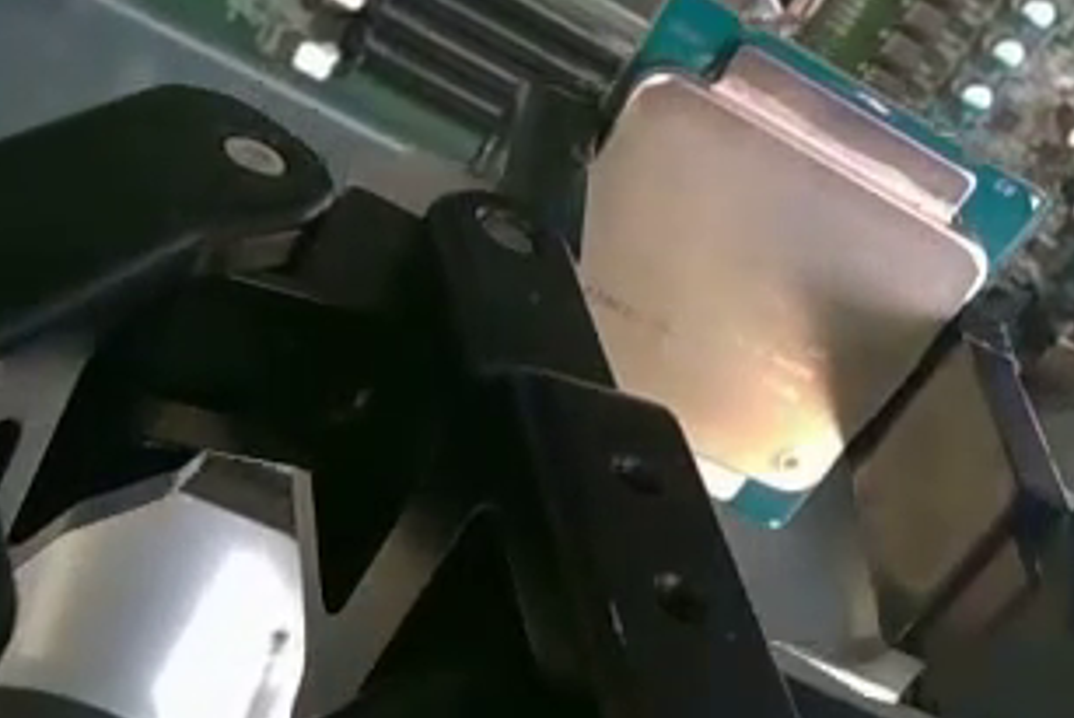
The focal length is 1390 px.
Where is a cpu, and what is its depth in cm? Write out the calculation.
Location: (767, 281)
Opposite edges: (586, 169), (913, 366)
Span in the image = √((913 - 586)² + (366 - 169)²) = 382 px
Real span ≈ 4.1 cm
Depth = focal length × real span / span in the image = 1390 × 4.1 / 382 = 14.9 cm
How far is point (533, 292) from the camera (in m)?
0.104
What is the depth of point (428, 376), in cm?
9.8
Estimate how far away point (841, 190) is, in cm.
13.7
